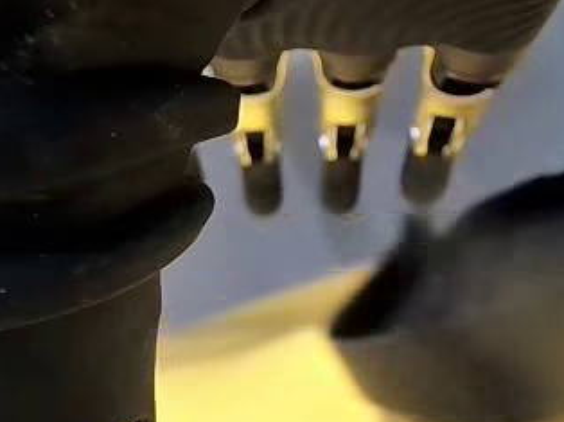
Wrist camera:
The z-distance from the camera to point x=315, y=29 is 9.4 cm.
The housing located at x=537, y=297 and point x=315, y=29 are 12.7 cm apart.
Along the optical axis, point x=525, y=293 is offset behind point x=40, y=272 by 12.7 cm.
Measured point to point, point x=105, y=26 and point x=525, y=293 are 16.3 cm apart.
Point x=491, y=90 and point x=40, y=26 are 12.3 cm apart.
